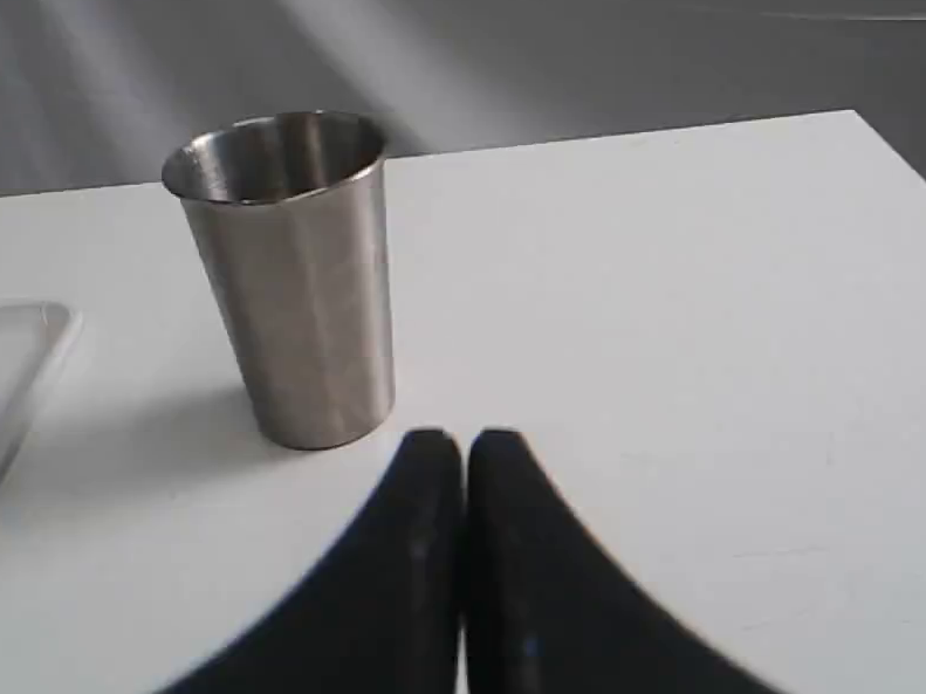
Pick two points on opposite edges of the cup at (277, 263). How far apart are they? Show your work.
Actual span: about 13.9 cm
Edge pixels: (273, 116), (284, 445)
Apparent span = sqrt((284 - 273)^2 + (445 - 116)^2) = 329 px
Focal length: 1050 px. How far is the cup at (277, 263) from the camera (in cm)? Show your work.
Depth = focal length * actual span / apparent span = 1050 * 13.9 / 329 = 44.4 cm
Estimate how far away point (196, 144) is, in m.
0.425
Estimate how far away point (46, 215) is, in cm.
66.0
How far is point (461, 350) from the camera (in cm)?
50.0
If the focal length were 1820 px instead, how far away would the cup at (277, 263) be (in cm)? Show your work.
Depth = focal length * actual span / apparent span = 1820 * 13.9 / 329 = 76.9 cm
